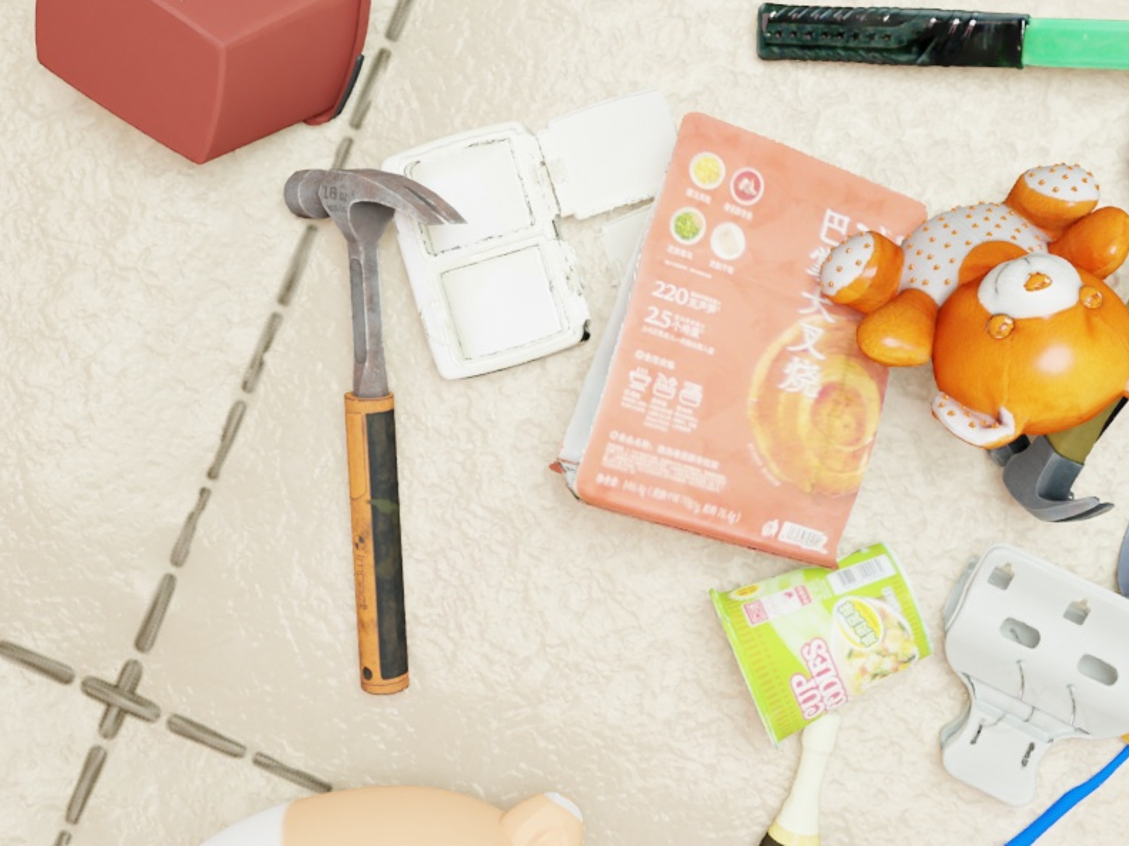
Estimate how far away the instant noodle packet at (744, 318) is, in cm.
73.8
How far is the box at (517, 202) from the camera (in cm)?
78.0
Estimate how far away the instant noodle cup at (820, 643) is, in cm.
76.1
